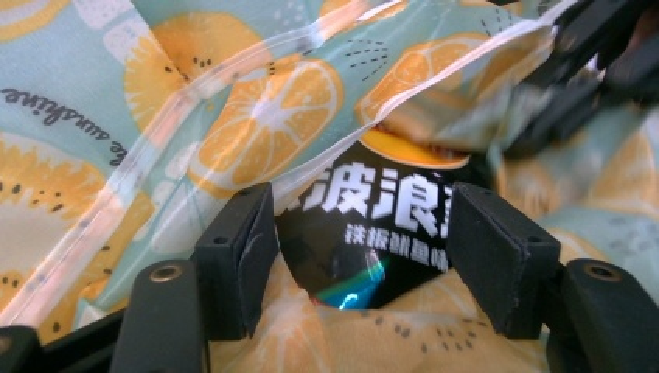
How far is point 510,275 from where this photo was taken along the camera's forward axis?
0.231ft

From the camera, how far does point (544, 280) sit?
0.07 m

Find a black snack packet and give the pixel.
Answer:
(380, 233)

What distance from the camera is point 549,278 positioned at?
0.223 feet

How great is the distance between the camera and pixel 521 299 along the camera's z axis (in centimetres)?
6.8

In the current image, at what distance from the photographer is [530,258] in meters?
0.07

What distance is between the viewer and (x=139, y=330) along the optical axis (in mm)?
52

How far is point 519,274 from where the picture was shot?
68mm

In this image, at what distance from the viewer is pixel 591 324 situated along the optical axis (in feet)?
0.17
